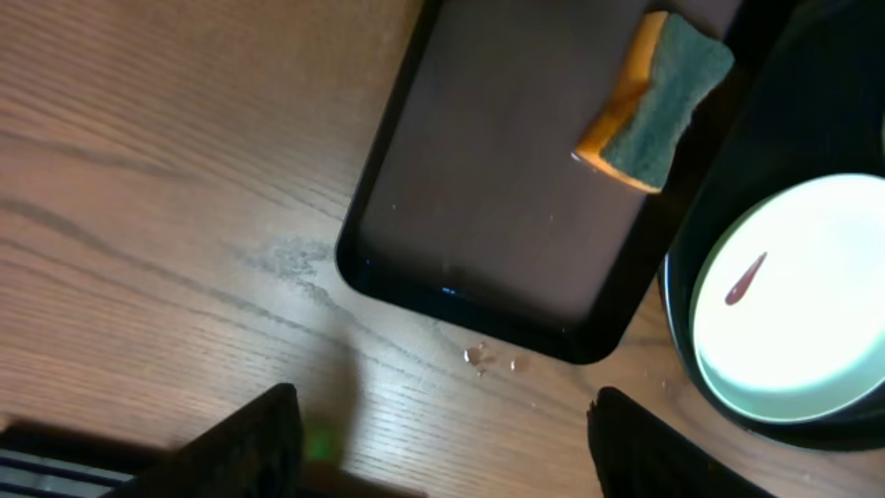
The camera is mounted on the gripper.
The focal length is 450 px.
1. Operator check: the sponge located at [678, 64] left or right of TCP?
Right.
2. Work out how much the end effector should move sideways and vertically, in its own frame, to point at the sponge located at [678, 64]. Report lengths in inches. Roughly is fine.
Right: 5 inches and up: 2 inches.
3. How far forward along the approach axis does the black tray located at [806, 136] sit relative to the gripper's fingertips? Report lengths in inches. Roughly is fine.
9 inches.
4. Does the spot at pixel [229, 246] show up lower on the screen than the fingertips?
No.
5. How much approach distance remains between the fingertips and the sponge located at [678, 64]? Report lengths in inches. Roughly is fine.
8 inches.
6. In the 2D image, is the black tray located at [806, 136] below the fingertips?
No.
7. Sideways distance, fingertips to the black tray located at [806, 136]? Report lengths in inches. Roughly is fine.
Right: 10 inches.
